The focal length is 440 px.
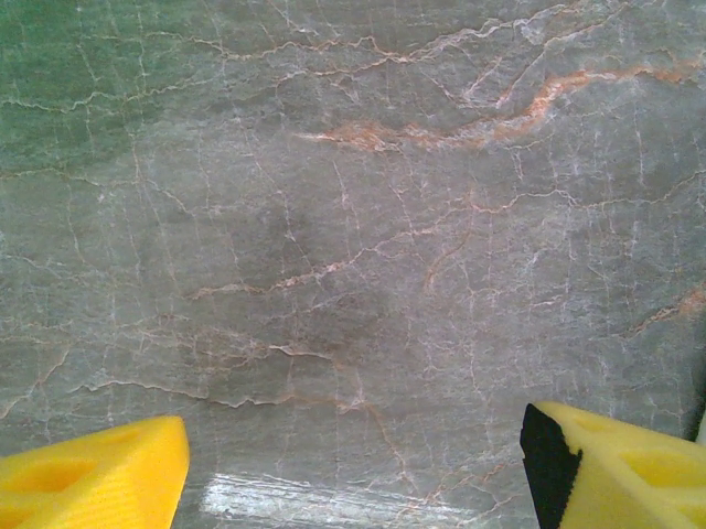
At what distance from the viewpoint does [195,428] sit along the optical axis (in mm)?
159

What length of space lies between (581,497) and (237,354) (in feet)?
0.391

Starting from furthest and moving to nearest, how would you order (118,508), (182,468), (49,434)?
(49,434), (182,468), (118,508)

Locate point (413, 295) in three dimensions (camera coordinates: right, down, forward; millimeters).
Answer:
(26, 12, 169)

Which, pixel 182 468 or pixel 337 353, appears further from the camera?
pixel 337 353

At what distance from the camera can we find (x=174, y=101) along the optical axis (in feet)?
0.494

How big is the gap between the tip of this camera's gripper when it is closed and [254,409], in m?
0.080

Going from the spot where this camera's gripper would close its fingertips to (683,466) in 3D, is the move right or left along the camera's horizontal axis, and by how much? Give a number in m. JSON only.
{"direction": "right", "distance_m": 0.052}

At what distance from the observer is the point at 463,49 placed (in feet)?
0.547

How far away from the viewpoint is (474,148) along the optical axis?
170 mm

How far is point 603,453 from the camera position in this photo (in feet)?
0.221

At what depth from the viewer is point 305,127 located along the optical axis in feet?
0.520

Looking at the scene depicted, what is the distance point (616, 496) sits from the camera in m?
0.062

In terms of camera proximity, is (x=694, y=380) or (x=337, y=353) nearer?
(x=337, y=353)

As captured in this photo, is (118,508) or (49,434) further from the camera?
(49,434)

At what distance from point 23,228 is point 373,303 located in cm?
12.4

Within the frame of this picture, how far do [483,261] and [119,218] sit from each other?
0.448 ft

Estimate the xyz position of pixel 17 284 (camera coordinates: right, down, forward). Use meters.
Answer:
(-0.112, 0.007, 0.146)

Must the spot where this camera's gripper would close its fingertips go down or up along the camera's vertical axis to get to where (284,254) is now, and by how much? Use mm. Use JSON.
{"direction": "up", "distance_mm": 39}

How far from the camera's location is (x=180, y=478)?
0.092m

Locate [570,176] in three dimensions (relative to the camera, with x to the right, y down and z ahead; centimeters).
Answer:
(9.2, -3.7, 17.8)

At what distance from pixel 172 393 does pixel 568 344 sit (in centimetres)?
16.0

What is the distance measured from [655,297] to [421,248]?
0.110 meters

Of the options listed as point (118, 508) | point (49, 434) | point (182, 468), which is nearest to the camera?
point (118, 508)

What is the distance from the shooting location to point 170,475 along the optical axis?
86mm

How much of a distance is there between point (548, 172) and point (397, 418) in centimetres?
11.7

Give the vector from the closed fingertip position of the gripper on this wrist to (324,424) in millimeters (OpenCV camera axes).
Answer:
(-10, 27, 73)
